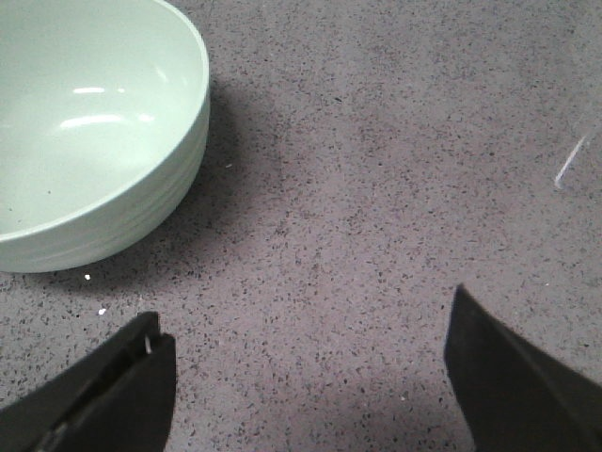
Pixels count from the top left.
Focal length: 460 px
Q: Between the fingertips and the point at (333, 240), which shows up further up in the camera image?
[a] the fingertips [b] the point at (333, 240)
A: b
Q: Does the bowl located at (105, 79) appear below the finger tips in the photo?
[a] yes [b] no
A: b
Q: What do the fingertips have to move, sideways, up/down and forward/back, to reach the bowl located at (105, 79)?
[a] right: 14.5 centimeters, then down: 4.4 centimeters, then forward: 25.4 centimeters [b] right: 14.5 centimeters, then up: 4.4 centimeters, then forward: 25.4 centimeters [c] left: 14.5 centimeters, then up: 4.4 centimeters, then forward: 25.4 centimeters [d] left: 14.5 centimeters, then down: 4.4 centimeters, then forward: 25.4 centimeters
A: c
